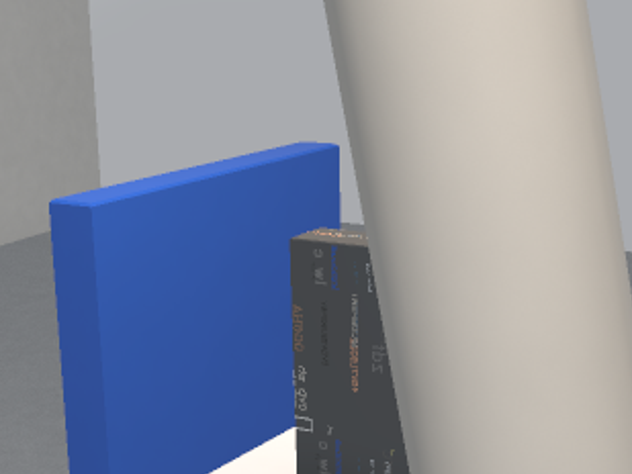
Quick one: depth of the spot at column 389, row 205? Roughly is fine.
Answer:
36 cm.
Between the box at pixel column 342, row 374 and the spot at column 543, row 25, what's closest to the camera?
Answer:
The spot at column 543, row 25.
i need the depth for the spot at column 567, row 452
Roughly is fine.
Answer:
36 cm.
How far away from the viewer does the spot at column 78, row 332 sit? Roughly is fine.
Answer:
174 cm.
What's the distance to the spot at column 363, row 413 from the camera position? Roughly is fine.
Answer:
84 cm.
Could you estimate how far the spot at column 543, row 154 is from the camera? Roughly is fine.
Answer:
35 cm.
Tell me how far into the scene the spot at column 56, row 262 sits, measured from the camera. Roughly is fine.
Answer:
174 cm.
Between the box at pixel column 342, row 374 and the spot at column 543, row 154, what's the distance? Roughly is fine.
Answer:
51 cm.
